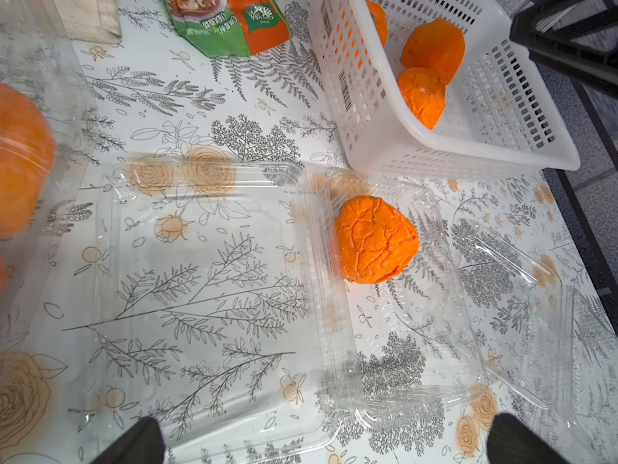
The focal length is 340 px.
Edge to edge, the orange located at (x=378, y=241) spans 0.062 m.
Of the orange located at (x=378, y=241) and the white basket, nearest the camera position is the orange.
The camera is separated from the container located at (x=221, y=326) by 0.223 m.
